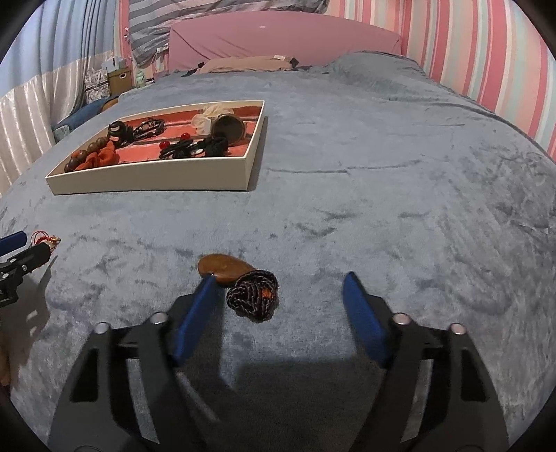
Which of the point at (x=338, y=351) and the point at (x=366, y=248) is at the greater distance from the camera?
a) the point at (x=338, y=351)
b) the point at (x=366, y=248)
b
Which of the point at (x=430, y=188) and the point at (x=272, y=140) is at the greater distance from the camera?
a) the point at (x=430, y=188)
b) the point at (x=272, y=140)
b
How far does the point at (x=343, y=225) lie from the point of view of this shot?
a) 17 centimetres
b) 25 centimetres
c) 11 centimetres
a
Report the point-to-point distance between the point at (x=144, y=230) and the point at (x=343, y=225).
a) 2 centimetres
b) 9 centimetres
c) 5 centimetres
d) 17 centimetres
d
